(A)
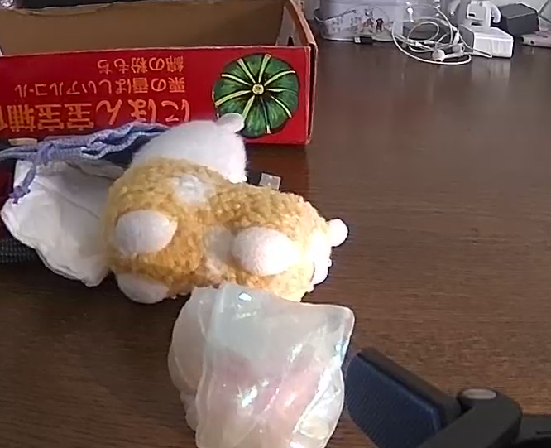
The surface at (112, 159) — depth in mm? About 316mm.
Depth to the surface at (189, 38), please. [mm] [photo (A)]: About 613mm.
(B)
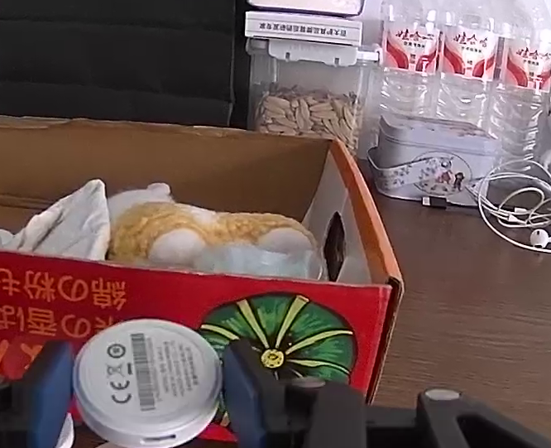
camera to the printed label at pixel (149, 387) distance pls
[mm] About 132mm.
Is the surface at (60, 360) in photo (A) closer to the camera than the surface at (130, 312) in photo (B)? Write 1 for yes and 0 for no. 0
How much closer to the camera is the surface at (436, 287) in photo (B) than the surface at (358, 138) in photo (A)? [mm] 87mm.
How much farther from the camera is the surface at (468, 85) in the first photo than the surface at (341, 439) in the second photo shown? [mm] 524mm.
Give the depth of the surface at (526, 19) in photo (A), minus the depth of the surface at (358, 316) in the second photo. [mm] 600mm.
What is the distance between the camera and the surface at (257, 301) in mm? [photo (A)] About 196mm.
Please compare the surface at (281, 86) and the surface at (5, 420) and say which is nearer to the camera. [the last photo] The surface at (5, 420).
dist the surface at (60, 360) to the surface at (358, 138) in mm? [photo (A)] About 299mm.
